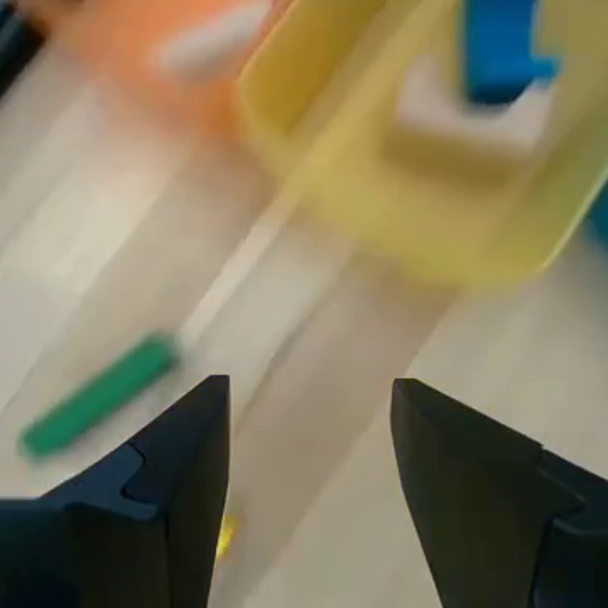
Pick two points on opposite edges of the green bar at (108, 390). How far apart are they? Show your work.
Physical size ≈ 7.7 cm
Edges: (27, 451), (173, 342)
Size in the image = √((173 - 27)² + (451 - 342)²) = 182 px
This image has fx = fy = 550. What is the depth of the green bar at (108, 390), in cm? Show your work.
Distance from the camera = focal length · physical size / size in the image = 550 · 7.7 / 182 = 23.3 cm
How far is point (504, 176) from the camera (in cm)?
25.1
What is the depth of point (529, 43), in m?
0.23
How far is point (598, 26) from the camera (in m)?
0.26
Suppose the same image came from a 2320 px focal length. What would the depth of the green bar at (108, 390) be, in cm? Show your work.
Distance from the camera = focal length · physical size / size in the image = 2320 · 7.7 / 182 = 98.2 cm
